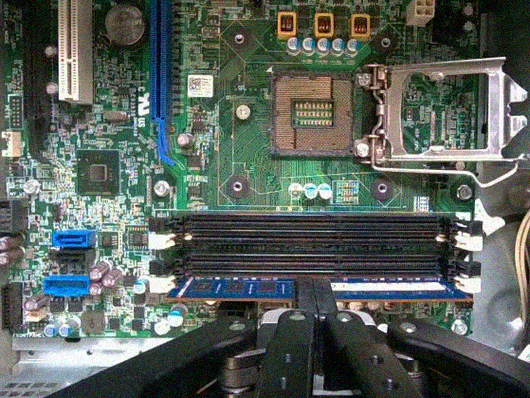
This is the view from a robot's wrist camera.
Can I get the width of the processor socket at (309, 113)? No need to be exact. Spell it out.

four centimetres

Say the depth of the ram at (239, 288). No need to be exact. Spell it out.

eighteen centimetres

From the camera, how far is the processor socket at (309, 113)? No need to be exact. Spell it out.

nineteen centimetres

